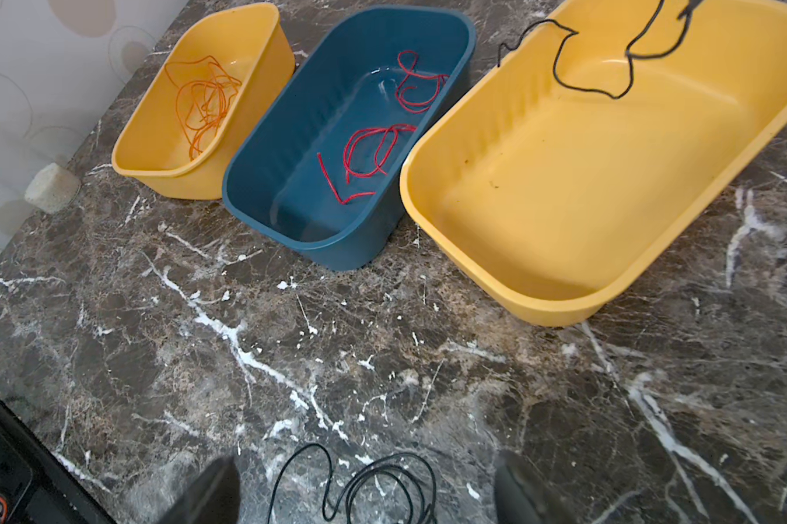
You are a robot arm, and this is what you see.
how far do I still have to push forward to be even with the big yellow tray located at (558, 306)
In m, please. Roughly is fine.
0.11 metres

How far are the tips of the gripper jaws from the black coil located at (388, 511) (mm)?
190 millimetres

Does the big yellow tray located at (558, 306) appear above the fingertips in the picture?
yes

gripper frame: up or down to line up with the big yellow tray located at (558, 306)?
down

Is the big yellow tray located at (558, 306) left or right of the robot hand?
right

